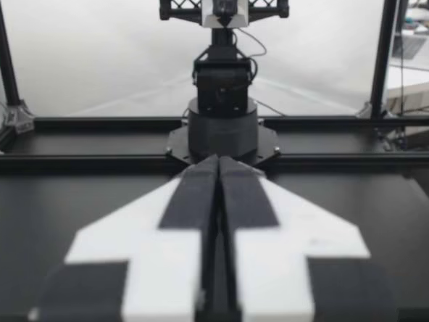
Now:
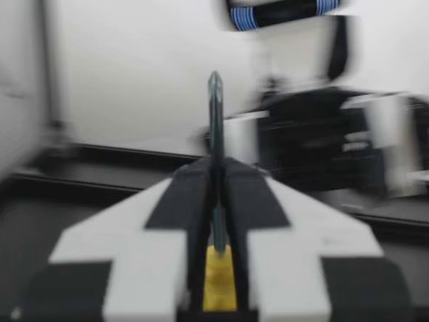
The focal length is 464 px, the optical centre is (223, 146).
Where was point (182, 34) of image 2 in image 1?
[119, 7]
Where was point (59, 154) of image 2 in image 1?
[21, 129]
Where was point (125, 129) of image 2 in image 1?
[79, 99]
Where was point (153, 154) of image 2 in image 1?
[108, 120]
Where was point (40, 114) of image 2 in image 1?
out of view
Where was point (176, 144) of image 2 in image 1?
[128, 107]
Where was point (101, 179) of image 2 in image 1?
[65, 149]
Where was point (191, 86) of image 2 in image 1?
[134, 54]
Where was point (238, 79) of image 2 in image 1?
[176, 43]
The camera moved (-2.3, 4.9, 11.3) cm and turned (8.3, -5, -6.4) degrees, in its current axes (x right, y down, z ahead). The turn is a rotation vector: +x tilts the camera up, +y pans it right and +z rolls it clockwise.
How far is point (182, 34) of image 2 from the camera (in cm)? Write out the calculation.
Match in image 1: (119, 7)
Lens distortion: small
With the camera's turn undone = (119, 7) rotated by (-8.3, 5, 6.4) degrees = (175, 71)
Parallax in y = 71 - 34 = 37 px
Pixels from centre = 71 - 146 = -75 px
Depth = (focal length * move down - pixels from centre * move ahead) / parallax = (464 * 4.9 - (-75) * 11.3) / 37 = (2273.6 - (-847.5)) / 37 = 3121.1 / 37 = 84.4 cm
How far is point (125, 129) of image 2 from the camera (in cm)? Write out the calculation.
Match in image 1: (79, 99)
Lens distortion: small
With the camera's turn undone = (79, 99) rotated by (-8.3, 5, 6.4) degrees = (125, 154)
Parallax in y = 154 - 129 = 25 px
Pixels from centre = 154 - 146 = 8 px
Depth = (focal length * move down - pixels from centre * move ahead) / parallax = (464 * 4.9 - 8 * 11.3) / 25 = (2273.6 - 90.4) / 25 = 2183.2 / 25 = 87.3 cm
